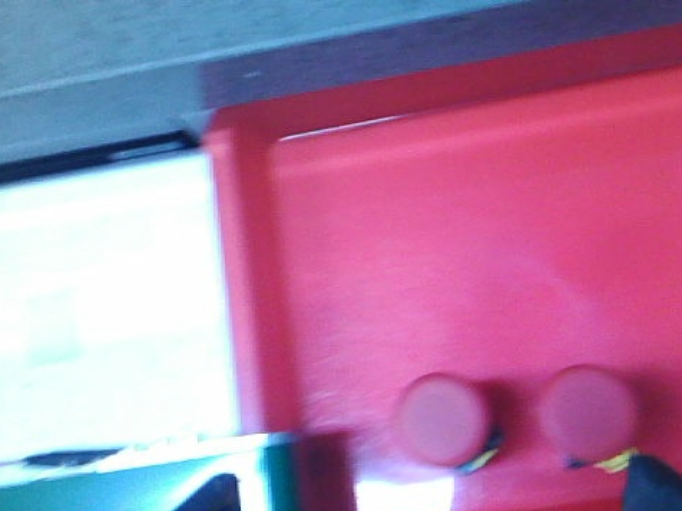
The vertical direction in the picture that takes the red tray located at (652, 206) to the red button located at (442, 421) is down.
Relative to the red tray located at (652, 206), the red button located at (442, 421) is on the left in the image.
